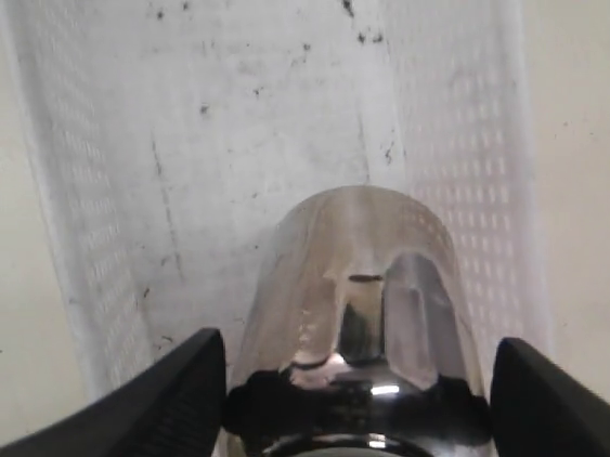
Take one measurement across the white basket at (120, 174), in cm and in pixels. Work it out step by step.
Real size ≈ 23.2 cm
Edge pixels: (42, 200), (530, 174)
Size in the image = √((530 − 42)² + (200 − 174)²) = 489 px
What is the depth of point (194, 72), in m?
0.228
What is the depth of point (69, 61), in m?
0.214
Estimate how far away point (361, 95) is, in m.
0.252
